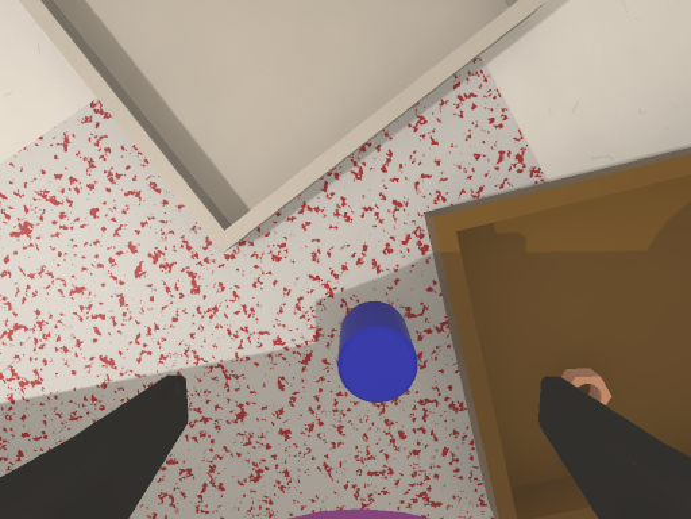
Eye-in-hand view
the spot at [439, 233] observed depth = 0.169 m
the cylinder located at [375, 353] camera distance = 0.162 m
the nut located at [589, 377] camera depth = 0.187 m
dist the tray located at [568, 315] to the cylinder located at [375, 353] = 0.082 m
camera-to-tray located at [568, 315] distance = 0.192 m
